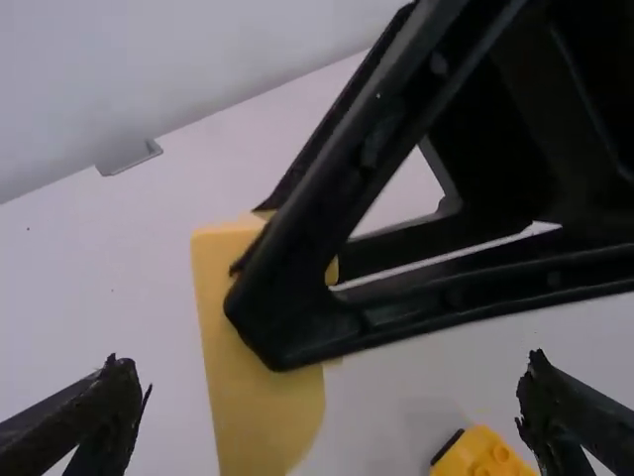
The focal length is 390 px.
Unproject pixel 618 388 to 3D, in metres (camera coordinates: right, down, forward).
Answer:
(0.191, 0.095, 0.249)

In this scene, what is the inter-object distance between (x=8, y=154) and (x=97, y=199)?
0.316ft

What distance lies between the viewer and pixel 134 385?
0.305ft

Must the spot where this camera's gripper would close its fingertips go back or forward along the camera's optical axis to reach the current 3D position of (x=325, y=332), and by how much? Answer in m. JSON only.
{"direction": "back", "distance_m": 0.031}

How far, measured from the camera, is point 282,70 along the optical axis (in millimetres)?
524

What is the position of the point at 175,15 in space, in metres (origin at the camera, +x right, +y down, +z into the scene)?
(-0.156, -0.235, 0.398)

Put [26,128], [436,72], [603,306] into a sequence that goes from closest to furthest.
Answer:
[436,72] → [603,306] → [26,128]

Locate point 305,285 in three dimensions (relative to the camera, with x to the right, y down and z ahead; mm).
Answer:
(-3, 7, 62)

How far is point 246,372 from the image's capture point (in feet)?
0.264

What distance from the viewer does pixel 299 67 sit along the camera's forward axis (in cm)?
54.0

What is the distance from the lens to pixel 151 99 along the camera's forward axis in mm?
430

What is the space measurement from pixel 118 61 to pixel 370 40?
0.375 m

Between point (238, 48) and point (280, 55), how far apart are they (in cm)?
6.6

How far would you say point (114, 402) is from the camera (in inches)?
3.32

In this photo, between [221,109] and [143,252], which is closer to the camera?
[143,252]

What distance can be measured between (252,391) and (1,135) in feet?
1.375

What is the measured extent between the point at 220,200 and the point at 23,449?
318mm

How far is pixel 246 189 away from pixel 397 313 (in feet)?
1.085

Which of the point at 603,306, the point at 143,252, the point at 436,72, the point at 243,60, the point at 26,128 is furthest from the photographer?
the point at 243,60

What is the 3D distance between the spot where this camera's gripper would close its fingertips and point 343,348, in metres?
0.033

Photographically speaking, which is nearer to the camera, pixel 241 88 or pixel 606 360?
pixel 606 360

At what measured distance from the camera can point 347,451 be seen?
227mm

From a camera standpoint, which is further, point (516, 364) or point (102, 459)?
point (516, 364)

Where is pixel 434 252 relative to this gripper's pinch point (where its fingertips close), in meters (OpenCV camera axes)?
(0.030, -0.032, 0.012)

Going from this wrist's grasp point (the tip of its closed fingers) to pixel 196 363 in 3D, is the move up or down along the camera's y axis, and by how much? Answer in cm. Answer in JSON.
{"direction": "down", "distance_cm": 4.8}

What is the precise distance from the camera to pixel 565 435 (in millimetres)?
81

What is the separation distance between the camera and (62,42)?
34.9cm
